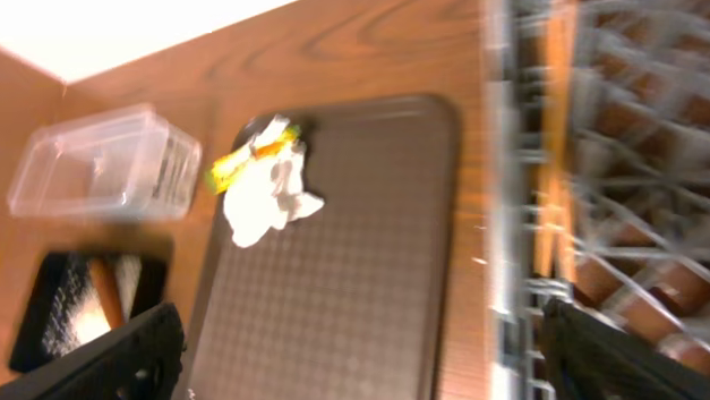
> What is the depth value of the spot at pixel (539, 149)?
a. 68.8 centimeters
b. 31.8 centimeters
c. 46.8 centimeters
b
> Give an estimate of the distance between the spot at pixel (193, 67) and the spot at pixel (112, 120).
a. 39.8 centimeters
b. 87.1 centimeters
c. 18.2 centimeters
c
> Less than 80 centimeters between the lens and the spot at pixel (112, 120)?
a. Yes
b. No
a
